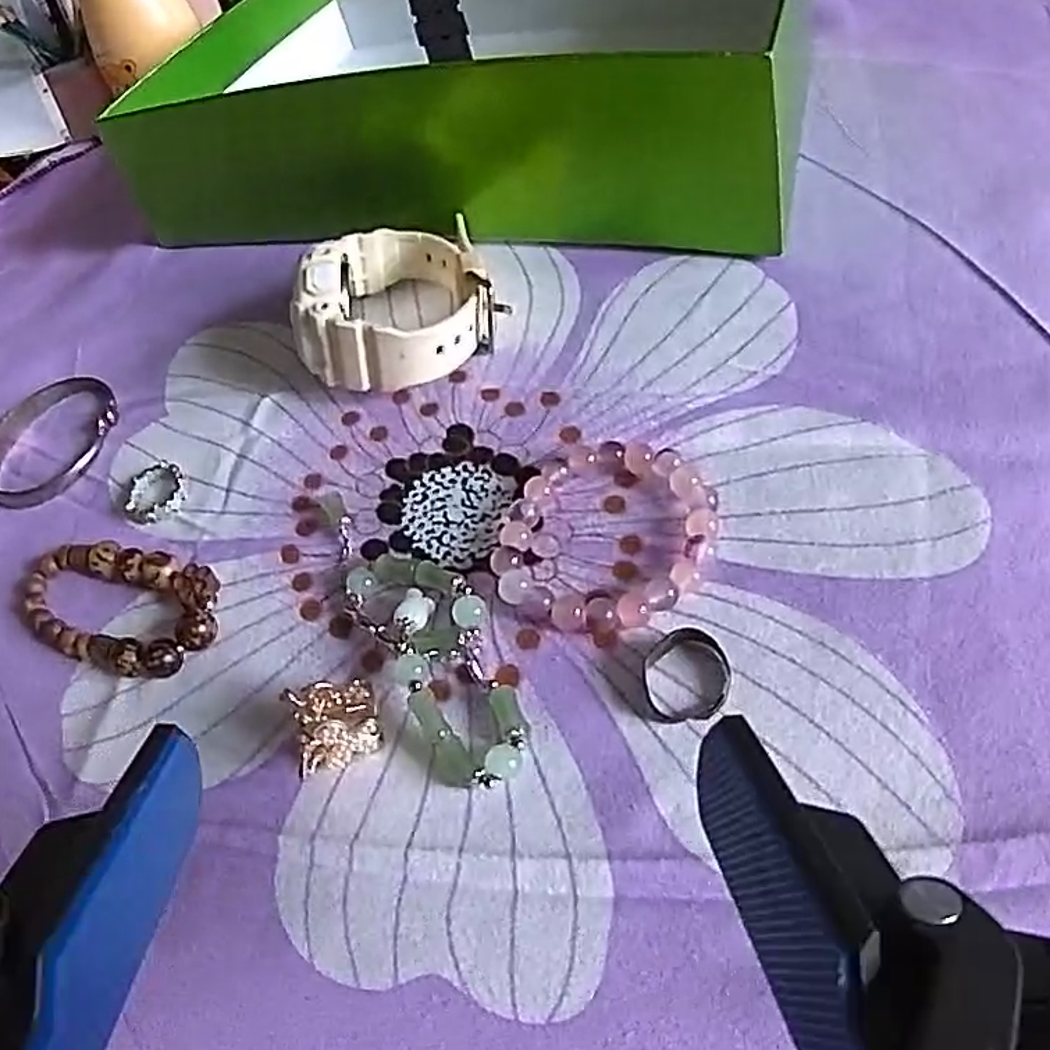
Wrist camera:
Suppose the picture is rotated 270 degrees clockwise. Is the cream watch then in the top or bottom half? bottom
Poking the cream watch so it moves toward the image's vertical centre line: left or right side? left
